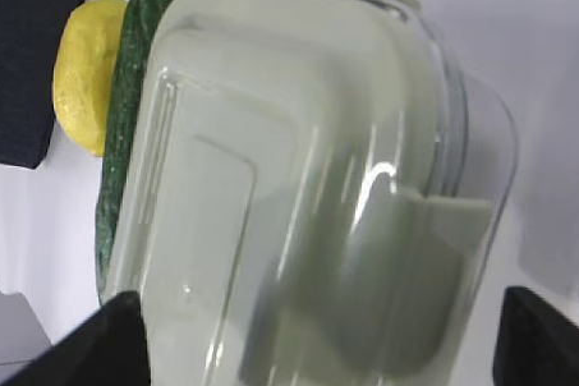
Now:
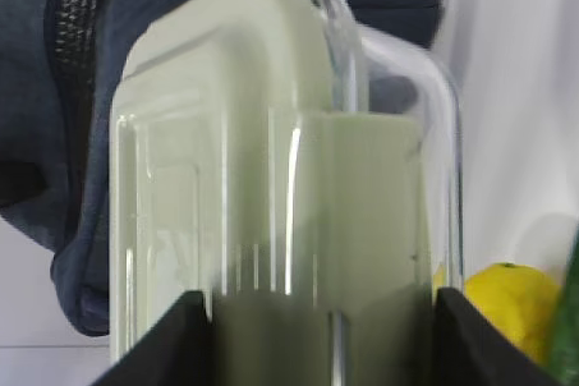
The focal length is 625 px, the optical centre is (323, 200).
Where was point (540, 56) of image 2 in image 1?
out of view
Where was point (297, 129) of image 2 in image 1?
moved
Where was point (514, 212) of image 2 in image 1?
out of view
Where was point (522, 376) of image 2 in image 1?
on the gripper
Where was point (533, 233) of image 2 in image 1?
out of view
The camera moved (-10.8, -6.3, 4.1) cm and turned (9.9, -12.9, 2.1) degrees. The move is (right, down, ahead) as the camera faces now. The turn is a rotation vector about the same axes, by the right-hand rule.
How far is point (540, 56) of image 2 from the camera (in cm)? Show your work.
In image 1: out of view, so can't triangulate
Depth by eye ≈ 29.4 cm
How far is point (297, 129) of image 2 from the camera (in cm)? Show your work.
In image 1: it moved, so can't triangulate
Depth by eye ≈ 9.9 cm
